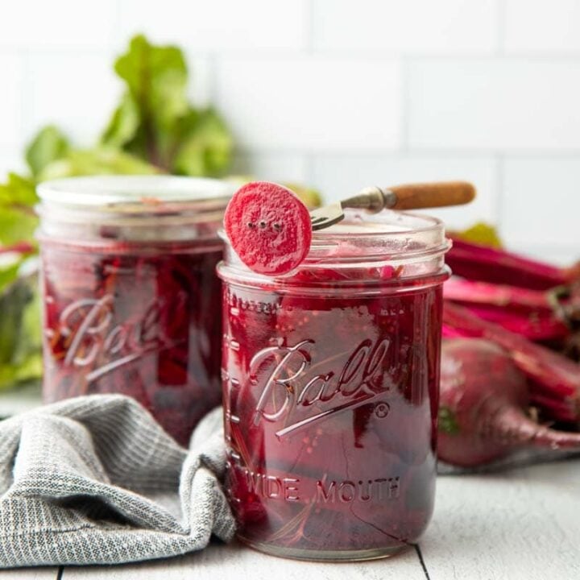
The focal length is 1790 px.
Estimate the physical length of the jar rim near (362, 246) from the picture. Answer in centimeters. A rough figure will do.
9 centimeters
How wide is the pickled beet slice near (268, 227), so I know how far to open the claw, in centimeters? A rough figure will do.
4 centimeters
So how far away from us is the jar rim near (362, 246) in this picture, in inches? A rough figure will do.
27 inches
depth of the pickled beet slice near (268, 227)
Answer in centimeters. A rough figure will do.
67 centimeters
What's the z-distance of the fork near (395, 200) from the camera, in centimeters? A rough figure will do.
73 centimeters
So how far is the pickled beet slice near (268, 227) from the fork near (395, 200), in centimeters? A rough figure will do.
8 centimeters
